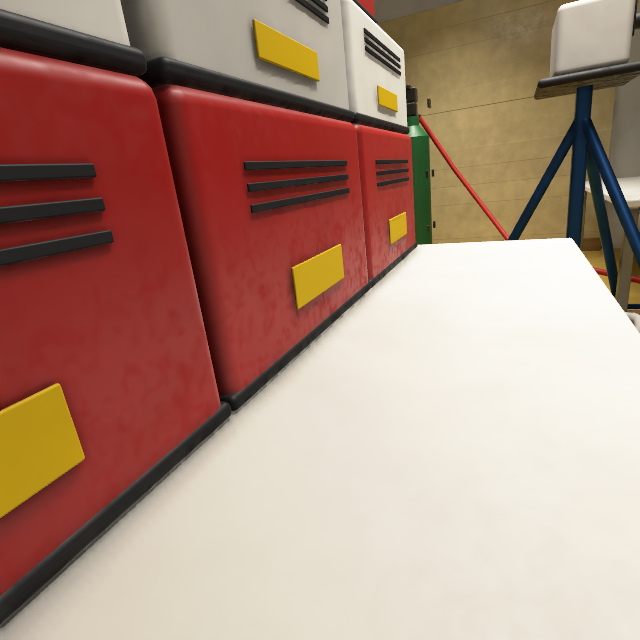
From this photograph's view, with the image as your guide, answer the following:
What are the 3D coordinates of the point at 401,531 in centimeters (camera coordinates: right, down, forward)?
(7.0, 18.3, 36.2)

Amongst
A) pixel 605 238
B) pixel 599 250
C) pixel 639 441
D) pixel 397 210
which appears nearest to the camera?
pixel 639 441

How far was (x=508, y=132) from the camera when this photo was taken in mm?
4466

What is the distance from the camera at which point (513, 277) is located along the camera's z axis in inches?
43.06

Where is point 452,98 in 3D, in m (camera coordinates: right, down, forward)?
(1.441, -2.409, 4.568)

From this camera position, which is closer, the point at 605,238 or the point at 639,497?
the point at 639,497

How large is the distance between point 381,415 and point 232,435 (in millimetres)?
192

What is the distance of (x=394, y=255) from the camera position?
136.1cm

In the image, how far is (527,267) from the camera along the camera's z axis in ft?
3.86

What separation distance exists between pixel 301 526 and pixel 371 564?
0.07 m

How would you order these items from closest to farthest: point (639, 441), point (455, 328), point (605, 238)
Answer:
point (639, 441) → point (455, 328) → point (605, 238)

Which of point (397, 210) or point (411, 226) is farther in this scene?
point (411, 226)

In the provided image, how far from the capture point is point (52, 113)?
1.130 feet

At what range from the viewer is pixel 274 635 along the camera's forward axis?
29.1 centimetres

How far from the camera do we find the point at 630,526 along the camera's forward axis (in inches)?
13.44

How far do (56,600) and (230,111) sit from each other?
55.7 centimetres

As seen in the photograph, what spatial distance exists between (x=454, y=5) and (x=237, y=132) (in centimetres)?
497.5

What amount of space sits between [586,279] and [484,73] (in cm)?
432.1

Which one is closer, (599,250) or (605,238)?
(605,238)

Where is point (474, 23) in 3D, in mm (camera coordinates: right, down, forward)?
(1572, -3017, 4273)

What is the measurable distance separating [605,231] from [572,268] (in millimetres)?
1731

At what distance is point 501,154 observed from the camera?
14.956ft

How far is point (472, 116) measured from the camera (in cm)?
454.9
